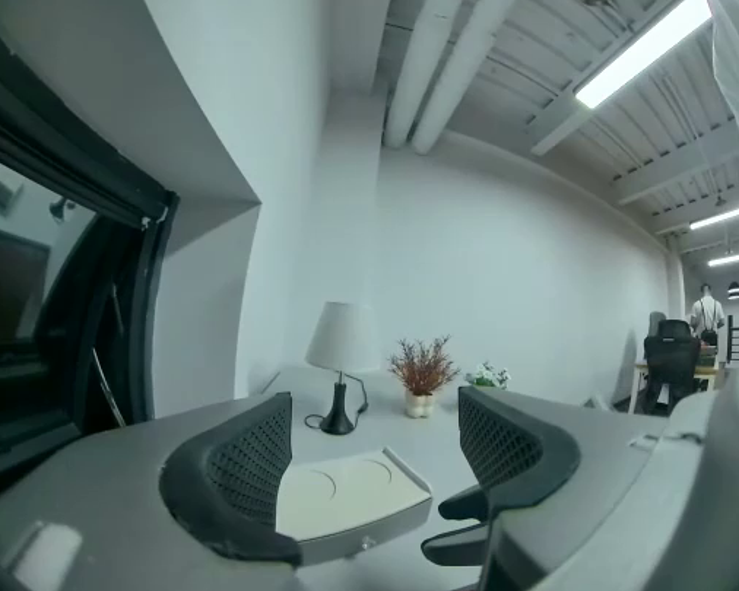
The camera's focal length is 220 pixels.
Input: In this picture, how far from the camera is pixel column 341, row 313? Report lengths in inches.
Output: 21.9 in.
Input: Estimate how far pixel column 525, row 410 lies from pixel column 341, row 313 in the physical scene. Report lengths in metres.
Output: 0.507 m.
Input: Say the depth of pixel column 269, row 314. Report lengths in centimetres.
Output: 76.4 cm.
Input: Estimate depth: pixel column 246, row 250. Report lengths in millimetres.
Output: 524 mm.
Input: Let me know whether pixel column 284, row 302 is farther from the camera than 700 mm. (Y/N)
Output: Y.
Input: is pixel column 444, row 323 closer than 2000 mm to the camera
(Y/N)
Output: Y.
